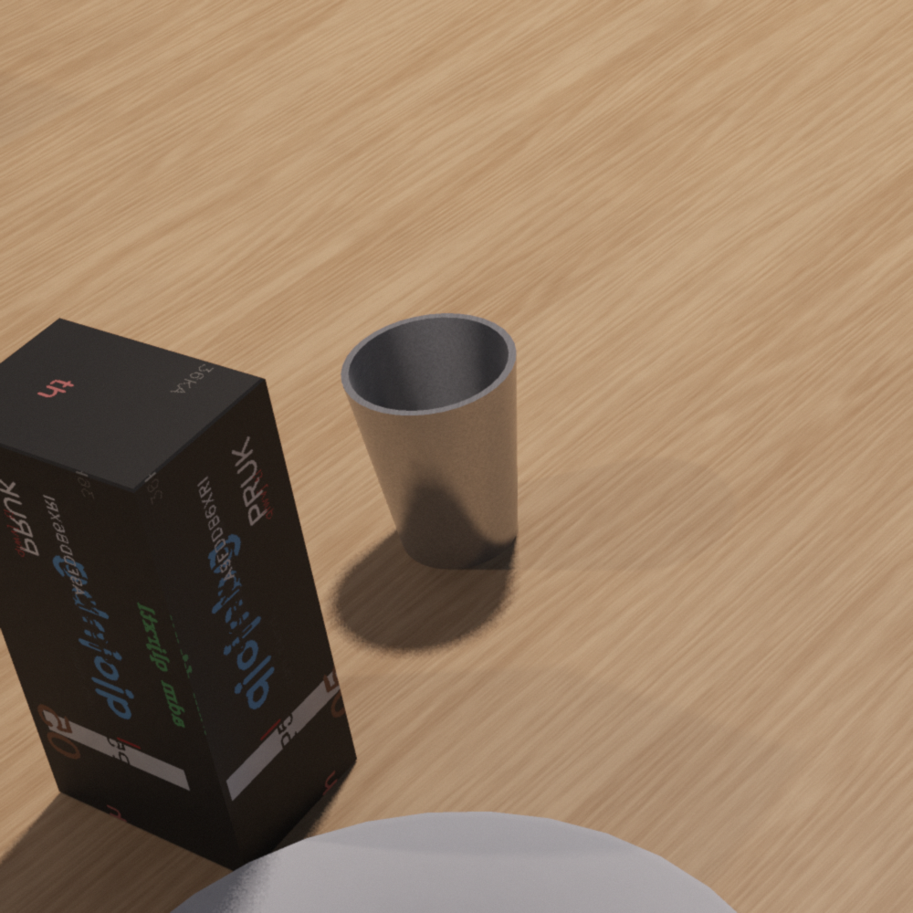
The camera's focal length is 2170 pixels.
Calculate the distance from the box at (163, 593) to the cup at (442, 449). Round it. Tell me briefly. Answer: Close to 18 cm.
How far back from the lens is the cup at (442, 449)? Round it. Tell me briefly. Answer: 83 cm or so.
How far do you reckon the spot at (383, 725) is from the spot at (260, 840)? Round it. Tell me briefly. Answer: They're about 7 cm apart.
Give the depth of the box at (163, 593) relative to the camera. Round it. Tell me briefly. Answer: I'd estimate 68 cm.
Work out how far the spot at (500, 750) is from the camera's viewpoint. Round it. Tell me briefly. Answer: 79 cm or so.
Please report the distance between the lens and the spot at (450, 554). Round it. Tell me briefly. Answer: 87 cm or so.
